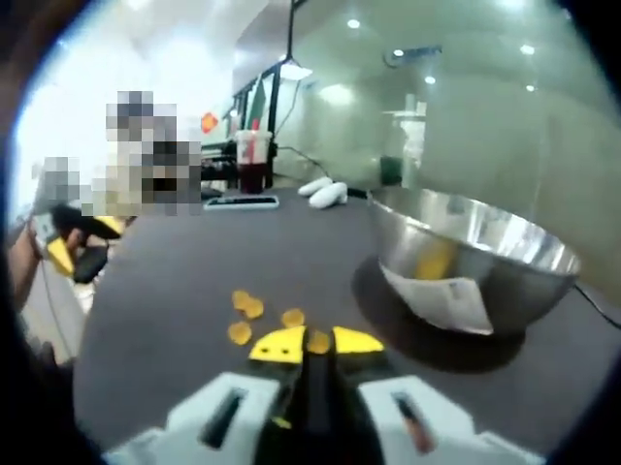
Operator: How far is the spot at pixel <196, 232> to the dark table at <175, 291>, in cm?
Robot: about 15.3 centimetres
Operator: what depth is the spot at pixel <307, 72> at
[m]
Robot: about 0.895 metres
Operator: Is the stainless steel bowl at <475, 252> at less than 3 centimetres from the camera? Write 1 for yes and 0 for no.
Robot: 0
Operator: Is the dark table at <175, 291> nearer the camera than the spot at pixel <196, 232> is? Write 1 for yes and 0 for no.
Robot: 1
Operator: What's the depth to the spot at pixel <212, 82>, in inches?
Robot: about 76.6 inches
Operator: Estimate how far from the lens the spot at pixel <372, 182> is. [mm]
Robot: about 728 millimetres
